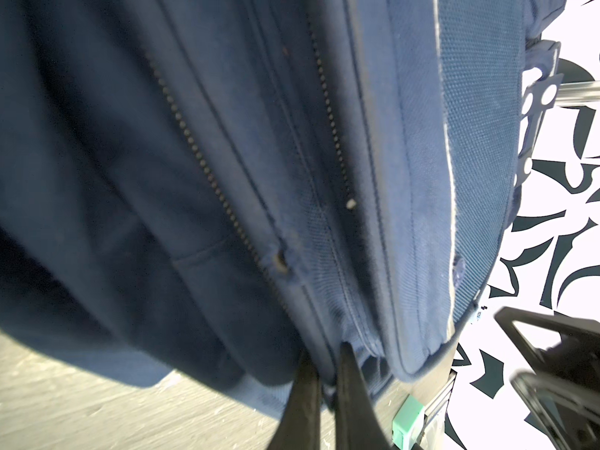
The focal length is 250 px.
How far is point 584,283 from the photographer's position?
1.671 ft

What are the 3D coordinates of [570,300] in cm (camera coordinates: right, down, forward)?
(62.3, 16.3, 52.6)

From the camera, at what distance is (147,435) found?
0.521ft

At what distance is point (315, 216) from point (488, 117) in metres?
0.12

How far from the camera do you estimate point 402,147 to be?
0.195 feet

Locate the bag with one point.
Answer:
(229, 156)

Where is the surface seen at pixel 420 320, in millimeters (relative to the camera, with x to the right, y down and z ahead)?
(47, 35, 96)

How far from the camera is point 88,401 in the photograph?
0.444 ft

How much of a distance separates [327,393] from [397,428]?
48.6 cm

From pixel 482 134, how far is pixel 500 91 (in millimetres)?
25

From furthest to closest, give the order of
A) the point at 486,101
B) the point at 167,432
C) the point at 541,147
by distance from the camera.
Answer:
the point at 541,147 → the point at 167,432 → the point at 486,101

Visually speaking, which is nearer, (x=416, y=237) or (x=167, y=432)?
(x=416, y=237)

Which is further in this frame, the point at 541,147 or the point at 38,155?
the point at 541,147

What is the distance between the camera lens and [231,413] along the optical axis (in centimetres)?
19.5

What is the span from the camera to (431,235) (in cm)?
8.2

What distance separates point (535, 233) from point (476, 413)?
1.575 ft

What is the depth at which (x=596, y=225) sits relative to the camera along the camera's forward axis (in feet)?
1.64

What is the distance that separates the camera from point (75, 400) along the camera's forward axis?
5.20 inches
